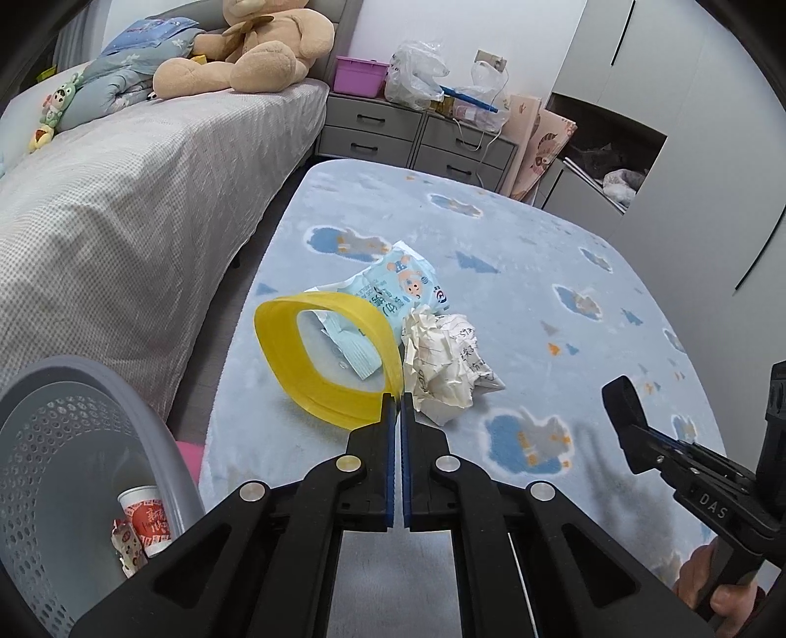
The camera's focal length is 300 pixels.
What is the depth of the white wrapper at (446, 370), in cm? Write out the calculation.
Actual size: about 6.7 cm
Endpoints: (411, 310), (467, 407)
Apparent size = sqrt((467 - 411)^2 + (407 - 310)^2) = 112 px
Distance from the camera = focal length * actual size / apparent size = 300 * 6.7 / 112 = 17.9 cm
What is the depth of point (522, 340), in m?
0.264
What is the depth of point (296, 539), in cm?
5.0
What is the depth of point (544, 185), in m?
1.276
